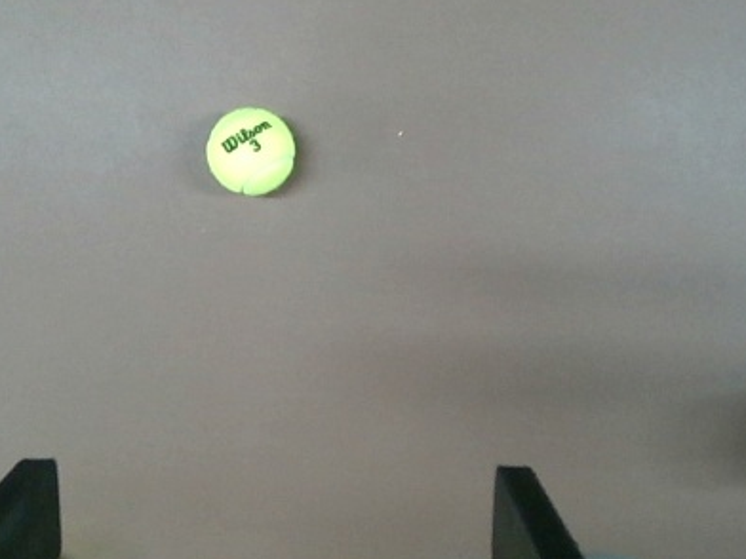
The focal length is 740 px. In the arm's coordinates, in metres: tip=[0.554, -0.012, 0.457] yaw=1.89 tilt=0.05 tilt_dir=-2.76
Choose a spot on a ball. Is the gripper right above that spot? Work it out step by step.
Ball: at (252, 149)
Spot straight below the gripper: (315, 282)
Gap right in the image ~ -0.044 m
Gap up in the image ~ 0.109 m
Image right, in the arm's axes = (cos(yaw), sin(yaw)) = (cos(1.89), sin(1.89)) = (-0.314, 0.949)
Image up, in the arm's axes = (-sin(yaw), cos(yaw)) = (-0.949, -0.314)
Move = gap right * image right + gap up * image up = -0.044 * (-0.314, 0.949) + 0.109 * (-0.949, -0.314) = (-0.090, -0.076) m
Target = tip + move = (0.554, -0.012) + (-0.090, -0.076) = (0.464, -0.088) m
Distance to move = sqrt((-0.090)**2 + (-0.076)**2) = 0.118 m
Lined up (within 0.02 m)? 0.118 >= 0.02, so no
